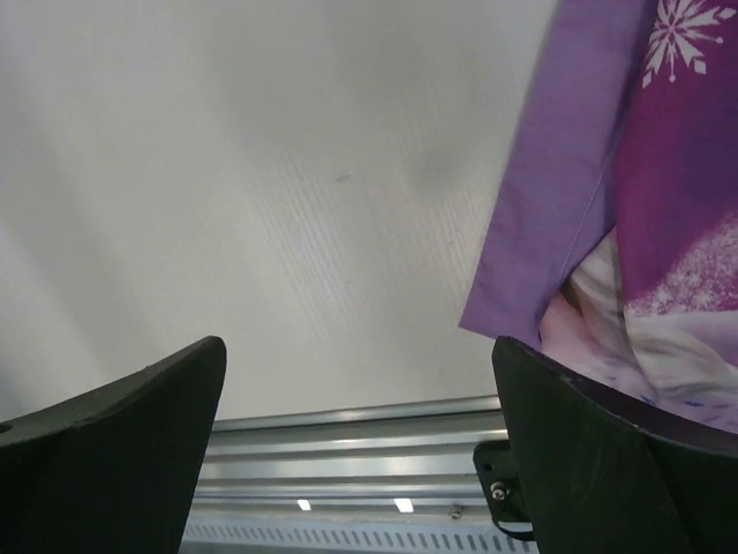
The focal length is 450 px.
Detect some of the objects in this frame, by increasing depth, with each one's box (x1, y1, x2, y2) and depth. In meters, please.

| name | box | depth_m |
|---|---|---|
| purple cloth | [615, 0, 738, 315] | 0.214 |
| purple cloth | [460, 0, 656, 347] | 0.248 |

